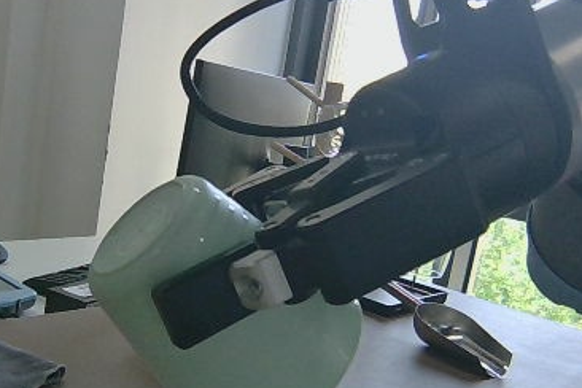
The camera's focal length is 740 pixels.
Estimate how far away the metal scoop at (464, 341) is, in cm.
104.3
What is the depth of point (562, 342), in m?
1.169
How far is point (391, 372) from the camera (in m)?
0.915
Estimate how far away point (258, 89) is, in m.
1.238
